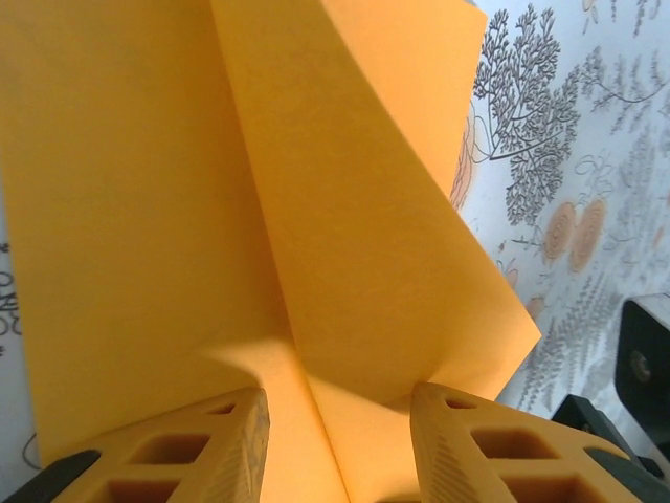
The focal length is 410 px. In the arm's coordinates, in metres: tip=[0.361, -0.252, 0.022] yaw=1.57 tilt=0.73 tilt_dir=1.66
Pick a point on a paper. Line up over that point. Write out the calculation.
Paper: pixel (171, 293)
Going straight down, the gripper lands at: (320, 390)
Offset right in the image ≈ -0.028 m
Offset up in the image ≈ 0.035 m
Image right, in the arm's axes = (cos(yaw), sin(yaw)) = (cos(1.57), sin(1.57)) = (0.001, 1.000)
Image up, in the arm's axes = (-sin(yaw), cos(yaw)) = (-1.000, 0.001)
Move = offset right * image right + offset up * image up = -0.028 * (0.001, 1.000) + 0.035 * (-1.000, 0.001) = (-0.035, -0.028) m
Goal = tip + move = (0.361, -0.252) + (-0.035, -0.028) = (0.326, -0.280) m
Length of the move = sqrt((-0.035)^2 + (-0.028)^2) = 0.045 m
Already lined up (within 0.02 m)? 0.045 >= 0.02, so no
